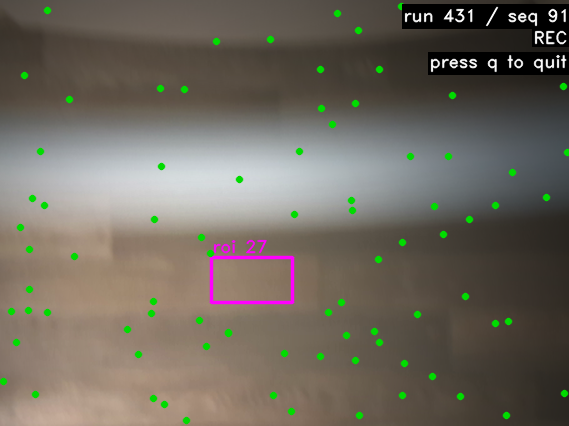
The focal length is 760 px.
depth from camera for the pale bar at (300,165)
97.4 centimeters

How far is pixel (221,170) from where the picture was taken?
97.3 centimeters

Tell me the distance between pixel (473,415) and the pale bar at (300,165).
39.0 centimeters

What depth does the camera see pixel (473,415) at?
98.8 centimeters

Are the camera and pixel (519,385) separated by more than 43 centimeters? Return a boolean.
True

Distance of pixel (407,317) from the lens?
98.1 centimeters

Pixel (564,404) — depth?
99.2 centimeters

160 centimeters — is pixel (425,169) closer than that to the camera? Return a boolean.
True

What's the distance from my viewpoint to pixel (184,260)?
97.4 centimeters

